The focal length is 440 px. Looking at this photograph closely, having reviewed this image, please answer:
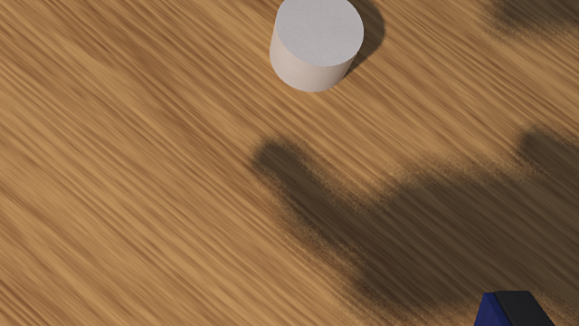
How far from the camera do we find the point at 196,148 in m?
0.198

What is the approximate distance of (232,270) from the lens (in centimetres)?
18.4

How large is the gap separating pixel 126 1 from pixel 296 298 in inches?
6.37

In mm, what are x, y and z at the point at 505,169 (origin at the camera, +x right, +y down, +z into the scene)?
(108, 3, 219)

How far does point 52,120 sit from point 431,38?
0.628 ft

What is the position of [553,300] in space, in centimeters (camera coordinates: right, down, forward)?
(12.2, 6.3, 20.3)

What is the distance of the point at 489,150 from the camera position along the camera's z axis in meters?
0.221

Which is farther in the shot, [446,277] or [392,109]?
[392,109]

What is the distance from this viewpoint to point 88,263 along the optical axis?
17.6 centimetres

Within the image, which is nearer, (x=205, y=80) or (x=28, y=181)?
(x=28, y=181)

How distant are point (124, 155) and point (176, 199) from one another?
1.20 inches

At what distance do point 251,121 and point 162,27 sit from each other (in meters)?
0.064

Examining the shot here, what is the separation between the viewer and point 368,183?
206 mm

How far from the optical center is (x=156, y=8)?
0.216 meters

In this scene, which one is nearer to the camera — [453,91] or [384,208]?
[384,208]

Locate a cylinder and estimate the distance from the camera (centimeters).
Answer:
[315,43], 19.5 centimeters

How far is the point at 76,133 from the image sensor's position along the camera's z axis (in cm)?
19.1

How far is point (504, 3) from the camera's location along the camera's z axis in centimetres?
25.2
